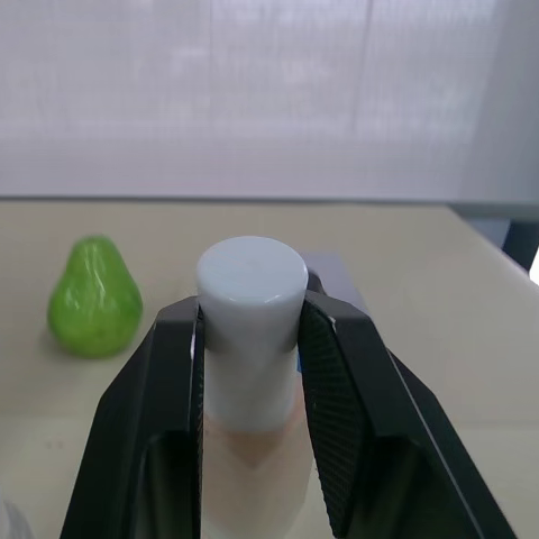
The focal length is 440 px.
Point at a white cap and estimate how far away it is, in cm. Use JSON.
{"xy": [249, 281], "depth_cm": 9.1}
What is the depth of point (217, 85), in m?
0.634
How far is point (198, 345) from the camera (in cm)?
7.7
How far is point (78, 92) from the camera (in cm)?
64.1
